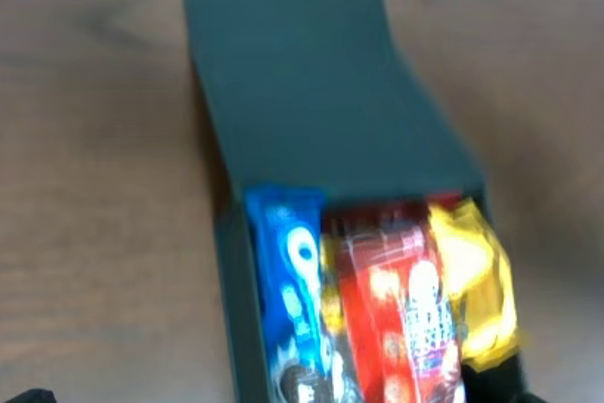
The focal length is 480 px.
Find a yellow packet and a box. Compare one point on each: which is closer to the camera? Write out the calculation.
Yellow packet: pixel (477, 278), depth ≈ 32.7 cm
Box: pixel (330, 123), depth ≈ 37.4 cm
Compare the depths: 32.7 < 37.4
Closer to the camera: yellow packet
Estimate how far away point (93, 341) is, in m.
0.336
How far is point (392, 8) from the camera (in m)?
0.479
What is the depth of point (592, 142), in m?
0.532
